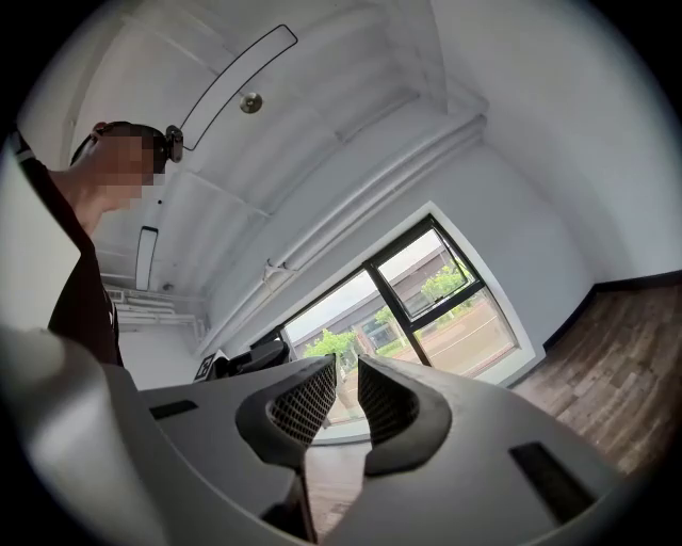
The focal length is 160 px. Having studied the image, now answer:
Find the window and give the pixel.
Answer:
(416, 298)

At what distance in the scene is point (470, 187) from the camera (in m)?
1.140

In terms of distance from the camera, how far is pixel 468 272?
56.93 inches

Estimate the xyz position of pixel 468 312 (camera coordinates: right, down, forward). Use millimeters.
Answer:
(1256, 372, 1372)

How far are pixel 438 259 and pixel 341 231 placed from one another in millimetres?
1084

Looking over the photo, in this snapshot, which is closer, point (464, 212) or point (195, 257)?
point (464, 212)

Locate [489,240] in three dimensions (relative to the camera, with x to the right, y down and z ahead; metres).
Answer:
(1.199, -0.295, 1.043)

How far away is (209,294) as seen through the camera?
2.857 metres

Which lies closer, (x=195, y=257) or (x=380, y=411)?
(x=380, y=411)

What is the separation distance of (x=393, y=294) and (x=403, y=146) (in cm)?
133.3

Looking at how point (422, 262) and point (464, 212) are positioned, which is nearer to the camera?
point (464, 212)

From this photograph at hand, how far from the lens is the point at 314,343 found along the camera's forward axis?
209.7 centimetres

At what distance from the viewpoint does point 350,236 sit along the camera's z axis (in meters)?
1.614

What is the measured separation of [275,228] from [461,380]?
224.8cm

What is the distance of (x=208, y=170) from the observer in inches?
51.13

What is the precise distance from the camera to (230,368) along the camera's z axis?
0.645 feet

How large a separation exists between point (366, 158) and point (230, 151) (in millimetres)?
1514

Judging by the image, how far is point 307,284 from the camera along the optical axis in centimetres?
178.1
